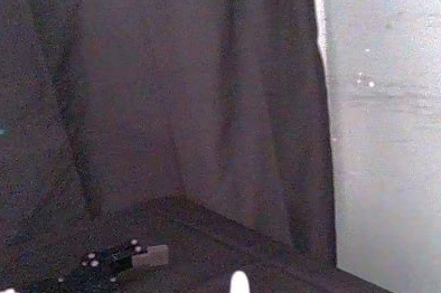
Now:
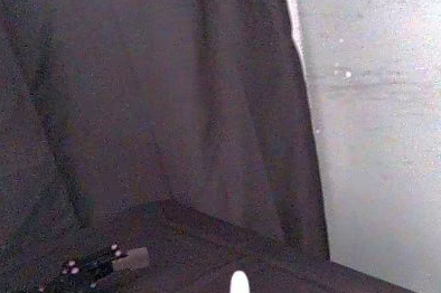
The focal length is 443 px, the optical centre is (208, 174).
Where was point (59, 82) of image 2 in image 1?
[81, 71]
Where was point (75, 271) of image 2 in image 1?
[95, 264]
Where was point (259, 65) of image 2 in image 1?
[281, 68]
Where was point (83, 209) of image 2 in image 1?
[95, 200]
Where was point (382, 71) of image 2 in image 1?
[406, 83]
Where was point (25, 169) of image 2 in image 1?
[40, 156]
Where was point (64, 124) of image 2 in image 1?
[83, 114]
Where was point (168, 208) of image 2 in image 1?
[180, 205]
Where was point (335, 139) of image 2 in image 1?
[352, 148]
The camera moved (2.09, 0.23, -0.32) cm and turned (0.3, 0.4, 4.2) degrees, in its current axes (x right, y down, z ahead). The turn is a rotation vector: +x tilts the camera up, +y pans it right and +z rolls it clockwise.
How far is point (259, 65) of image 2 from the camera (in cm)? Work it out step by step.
Match in image 1: (281, 68)
Lens distortion: small
Without the rotation = (281, 68) rotated by (-0.3, -0.4, -4.2) degrees = (270, 66)
Disparity in x = 270 - 259 = 11 px
Pixels from centre = 270 - 208 = 62 px
Depth = (focal length * move right - pixels from centre * move ahead) / disparity = (443 * 2.09 - 62 * (-0.32)) / 11 = (925.87 - (-19.84)) / 11 = 945.71 / 11 = 86.0 cm
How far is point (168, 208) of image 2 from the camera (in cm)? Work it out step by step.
Match in image 1: (180, 205)
Lens distortion: small
Without the rotation = (180, 205) rotated by (-0.3, -0.4, -4.2) degrees = (179, 209)
Disparity in x = 179 - 168 = 11 px
Pixels from centre = 179 - 208 = -29 px
Depth = (focal length * move right - pixels from centre * move ahead) / disparity = (443 * 2.09 - (-29) * (-0.32)) / 11 = (925.87 - 9.28) / 11 = 916.59 / 11 = 83.3 cm
